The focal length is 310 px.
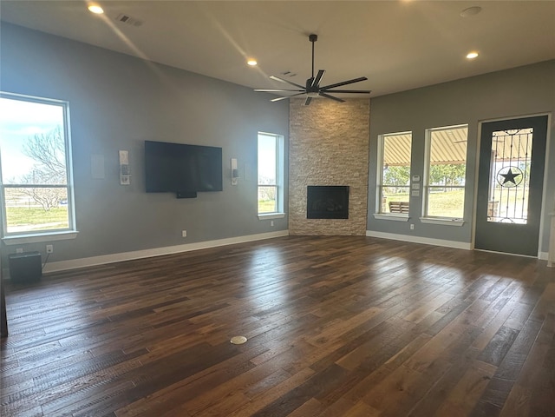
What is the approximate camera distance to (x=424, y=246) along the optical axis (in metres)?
6.50

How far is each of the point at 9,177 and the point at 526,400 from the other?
19.0ft

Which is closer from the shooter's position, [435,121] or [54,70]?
[54,70]

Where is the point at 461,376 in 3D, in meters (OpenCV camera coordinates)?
(1.22, 1.11, 2.07)

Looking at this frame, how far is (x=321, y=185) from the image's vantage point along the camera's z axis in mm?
7719

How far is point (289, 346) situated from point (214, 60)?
4.66m

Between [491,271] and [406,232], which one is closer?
[491,271]

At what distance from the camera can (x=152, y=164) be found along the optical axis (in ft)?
17.6

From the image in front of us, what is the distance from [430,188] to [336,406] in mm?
6018

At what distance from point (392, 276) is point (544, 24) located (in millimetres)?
3760

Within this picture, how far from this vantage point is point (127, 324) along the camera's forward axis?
9.23 ft

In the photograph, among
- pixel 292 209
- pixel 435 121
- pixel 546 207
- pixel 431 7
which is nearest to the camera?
pixel 431 7

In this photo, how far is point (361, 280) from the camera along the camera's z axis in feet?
13.6

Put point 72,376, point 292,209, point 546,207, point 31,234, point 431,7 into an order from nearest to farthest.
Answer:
1. point 72,376
2. point 431,7
3. point 31,234
4. point 546,207
5. point 292,209

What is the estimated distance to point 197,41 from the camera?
178 inches

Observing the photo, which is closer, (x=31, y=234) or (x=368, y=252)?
(x=31, y=234)

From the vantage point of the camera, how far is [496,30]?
418 centimetres

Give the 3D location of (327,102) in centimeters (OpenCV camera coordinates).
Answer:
(120, -253, 751)

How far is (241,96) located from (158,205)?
288 centimetres

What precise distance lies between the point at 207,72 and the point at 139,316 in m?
4.56

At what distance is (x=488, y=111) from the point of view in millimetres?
5871

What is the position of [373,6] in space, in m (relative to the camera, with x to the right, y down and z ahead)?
(1.11, -2.33, 3.62)

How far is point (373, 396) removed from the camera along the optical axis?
6.13ft
